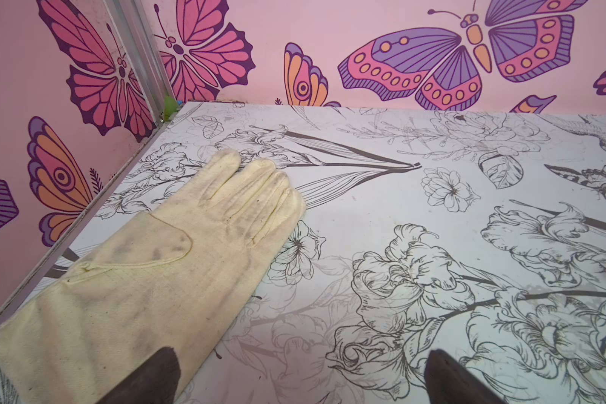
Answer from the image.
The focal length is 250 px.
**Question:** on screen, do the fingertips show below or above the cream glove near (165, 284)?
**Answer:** below

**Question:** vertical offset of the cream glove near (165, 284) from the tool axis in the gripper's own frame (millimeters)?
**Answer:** down 41 millimeters

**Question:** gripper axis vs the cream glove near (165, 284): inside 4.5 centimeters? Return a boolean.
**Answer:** false

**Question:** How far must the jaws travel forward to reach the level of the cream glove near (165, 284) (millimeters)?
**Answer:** approximately 91 millimeters

